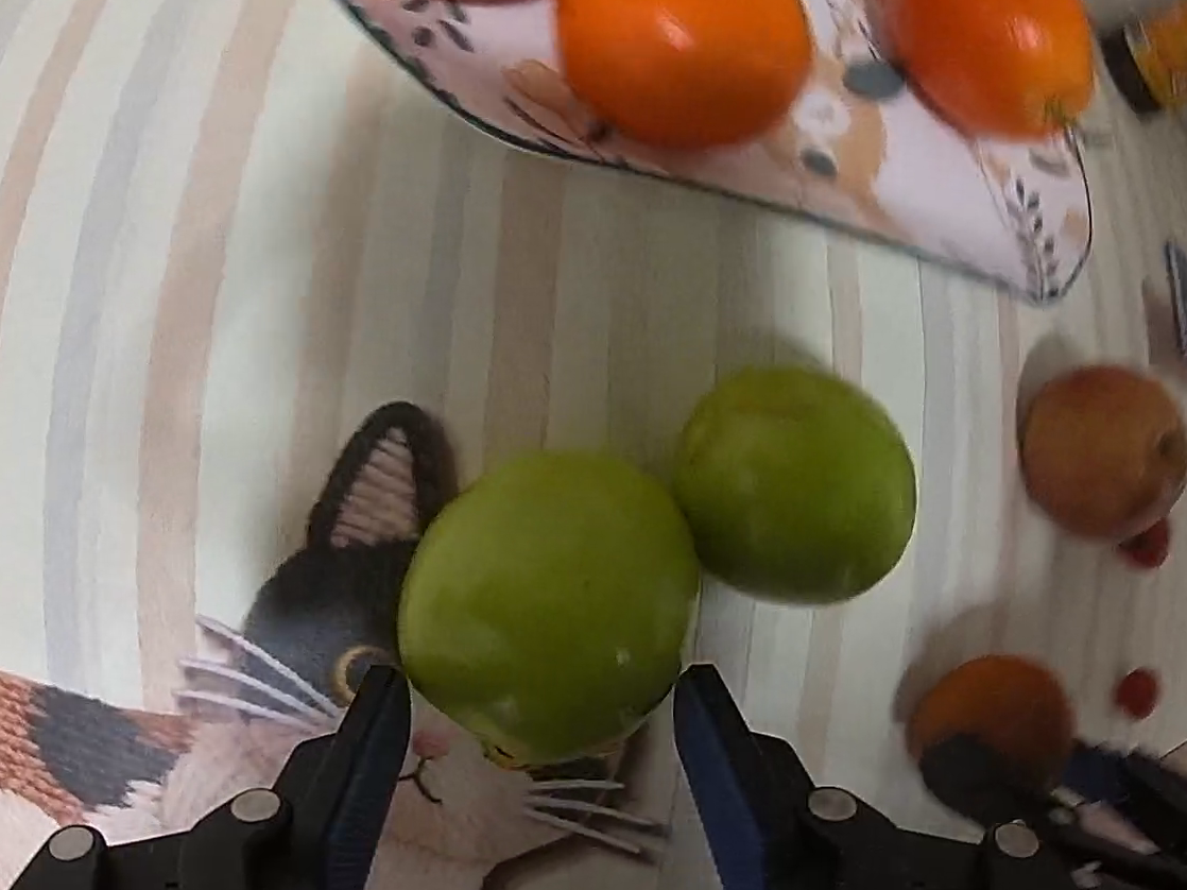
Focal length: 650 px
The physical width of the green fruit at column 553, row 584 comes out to 5.3cm.
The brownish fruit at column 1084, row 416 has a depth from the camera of 15.5cm.
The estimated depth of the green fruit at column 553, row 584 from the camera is 10.7cm.
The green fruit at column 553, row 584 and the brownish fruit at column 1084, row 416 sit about 18.7cm from each other.
